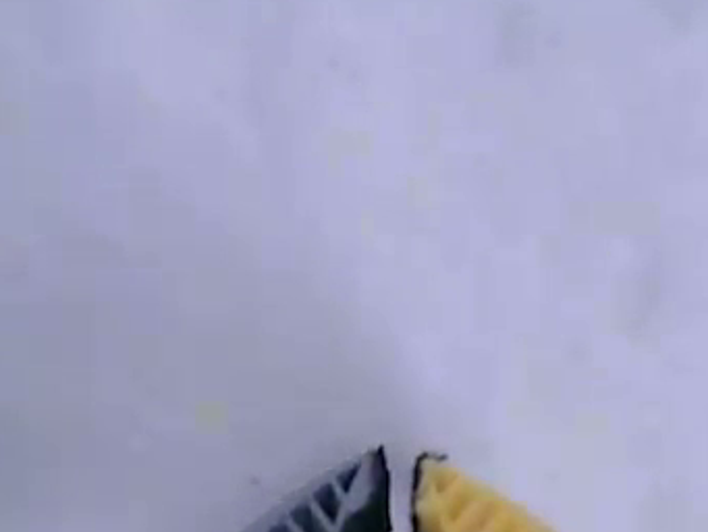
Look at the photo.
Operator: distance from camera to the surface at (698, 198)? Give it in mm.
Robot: about 111 mm
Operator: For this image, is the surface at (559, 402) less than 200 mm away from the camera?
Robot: yes
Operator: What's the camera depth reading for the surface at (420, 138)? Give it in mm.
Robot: about 116 mm
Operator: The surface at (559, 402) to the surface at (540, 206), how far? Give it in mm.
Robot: about 26 mm
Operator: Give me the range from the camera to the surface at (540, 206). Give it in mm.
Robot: about 115 mm
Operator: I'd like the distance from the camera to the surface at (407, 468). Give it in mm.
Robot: about 126 mm
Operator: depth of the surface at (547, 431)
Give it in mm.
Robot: about 122 mm
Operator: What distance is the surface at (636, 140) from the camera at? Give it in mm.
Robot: about 111 mm
